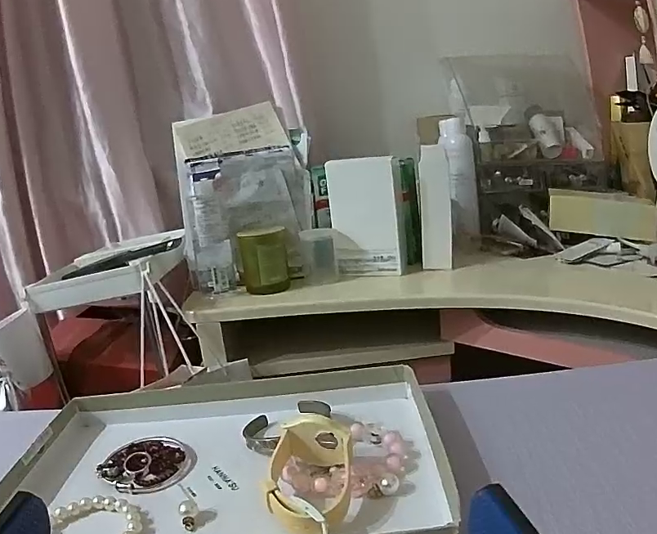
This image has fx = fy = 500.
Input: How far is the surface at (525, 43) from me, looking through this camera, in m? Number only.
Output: 1.037
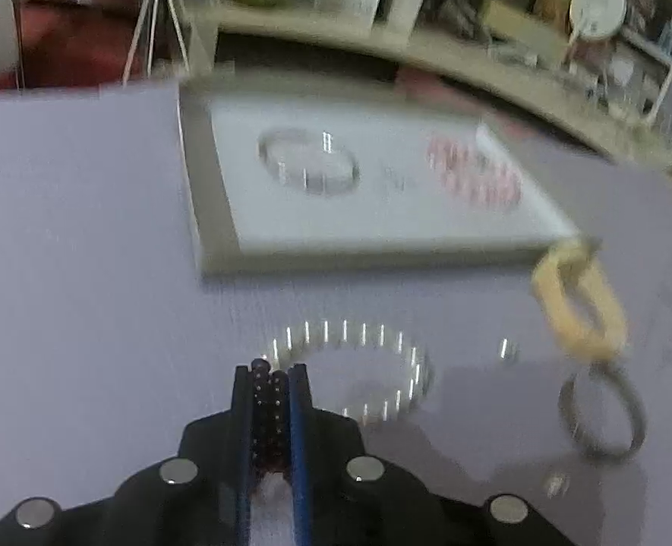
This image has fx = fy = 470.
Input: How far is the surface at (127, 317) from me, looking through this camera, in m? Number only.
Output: 0.199
